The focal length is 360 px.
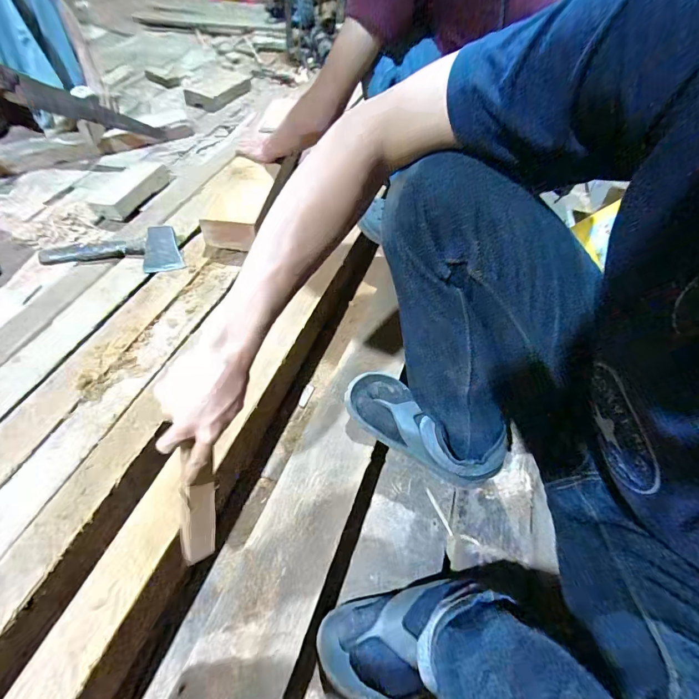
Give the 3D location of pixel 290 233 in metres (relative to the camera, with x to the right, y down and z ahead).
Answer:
(-0.055, -0.108, 0.332)

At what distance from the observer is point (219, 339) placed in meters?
0.341

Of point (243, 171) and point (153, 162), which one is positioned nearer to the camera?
point (243, 171)

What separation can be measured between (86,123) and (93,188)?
0.217 m

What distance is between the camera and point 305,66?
1.788 m

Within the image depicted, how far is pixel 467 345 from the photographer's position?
1.209ft

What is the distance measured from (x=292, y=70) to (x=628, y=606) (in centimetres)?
227.1

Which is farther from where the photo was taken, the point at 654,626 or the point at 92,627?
the point at 92,627

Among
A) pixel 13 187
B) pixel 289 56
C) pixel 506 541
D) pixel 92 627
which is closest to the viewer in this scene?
pixel 92 627

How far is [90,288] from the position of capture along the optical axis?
2.287 feet

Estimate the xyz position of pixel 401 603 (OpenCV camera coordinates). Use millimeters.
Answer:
(67, 327, 457)

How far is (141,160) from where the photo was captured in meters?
1.266

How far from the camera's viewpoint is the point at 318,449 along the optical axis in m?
0.574

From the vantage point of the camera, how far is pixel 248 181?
2.859 ft

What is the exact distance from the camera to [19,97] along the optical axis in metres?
1.196

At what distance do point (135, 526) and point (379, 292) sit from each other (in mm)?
669

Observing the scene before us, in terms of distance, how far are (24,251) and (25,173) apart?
17.97 inches

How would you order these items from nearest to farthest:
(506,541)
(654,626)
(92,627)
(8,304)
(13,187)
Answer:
1. (654,626)
2. (92,627)
3. (506,541)
4. (8,304)
5. (13,187)

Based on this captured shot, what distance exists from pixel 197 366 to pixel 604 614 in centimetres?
37.9

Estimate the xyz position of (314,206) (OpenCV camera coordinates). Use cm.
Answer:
(-3.2, -13.1, 32.4)

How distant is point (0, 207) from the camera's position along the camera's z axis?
1.104m

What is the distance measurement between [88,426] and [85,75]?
1.551 meters
